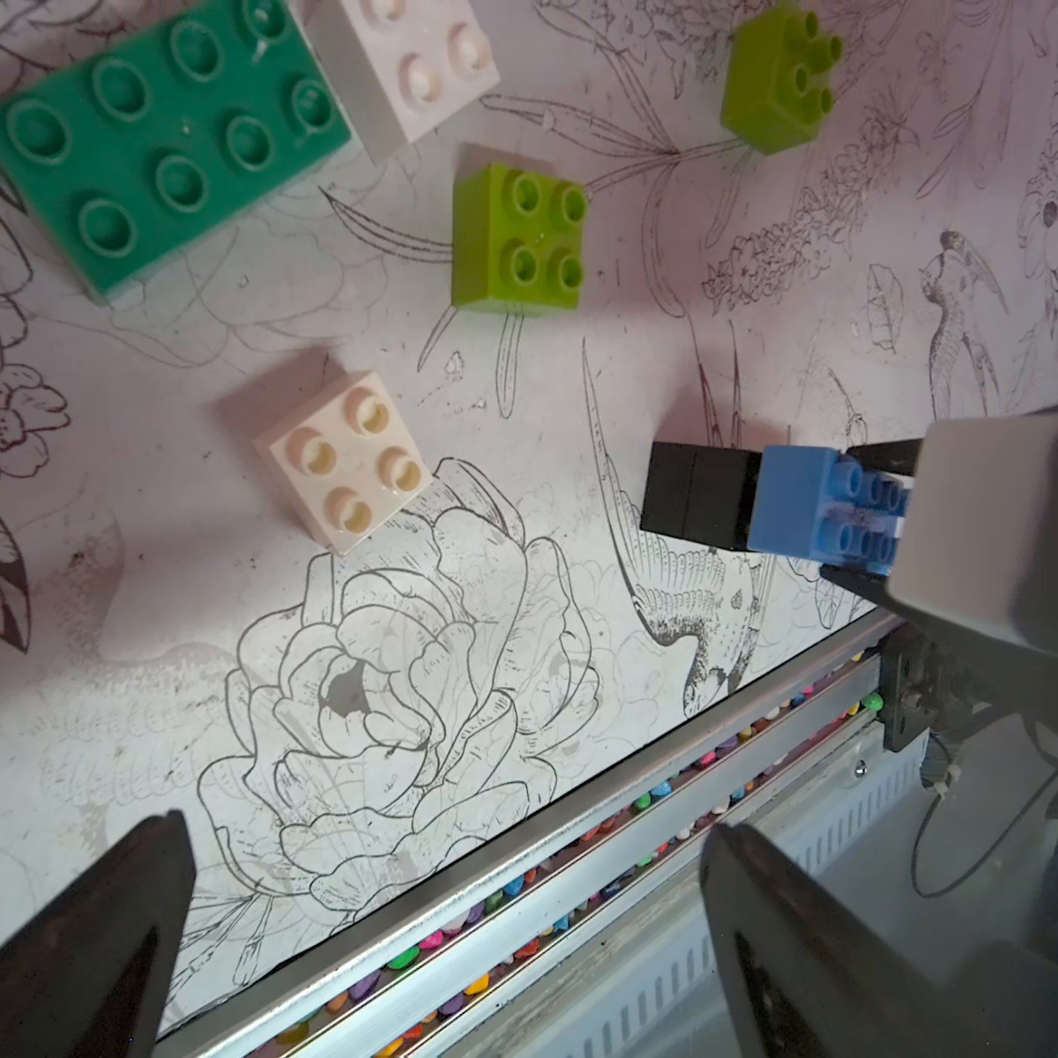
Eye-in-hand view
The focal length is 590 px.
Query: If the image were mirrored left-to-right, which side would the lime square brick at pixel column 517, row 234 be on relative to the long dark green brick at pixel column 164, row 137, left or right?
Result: Left.
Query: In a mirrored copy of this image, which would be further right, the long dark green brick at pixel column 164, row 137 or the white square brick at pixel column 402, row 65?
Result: The long dark green brick.
